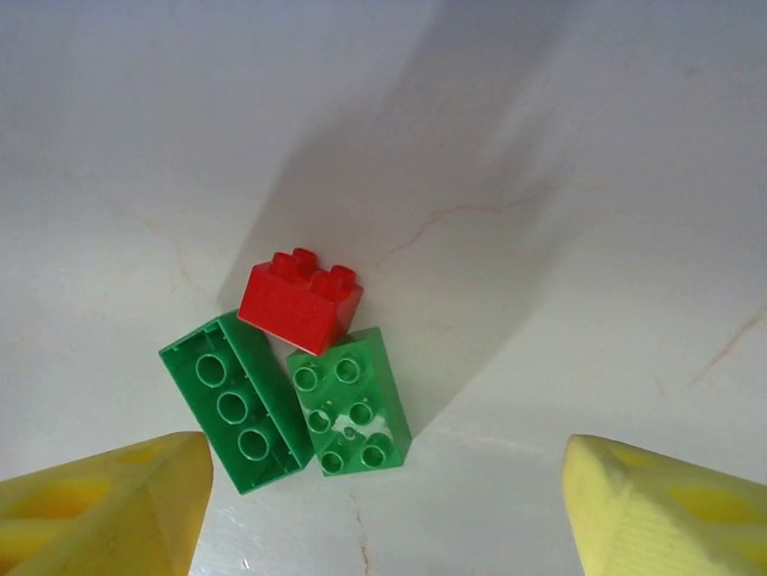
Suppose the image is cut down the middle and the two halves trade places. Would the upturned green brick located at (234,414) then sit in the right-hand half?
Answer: yes
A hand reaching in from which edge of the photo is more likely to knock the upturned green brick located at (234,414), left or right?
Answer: left
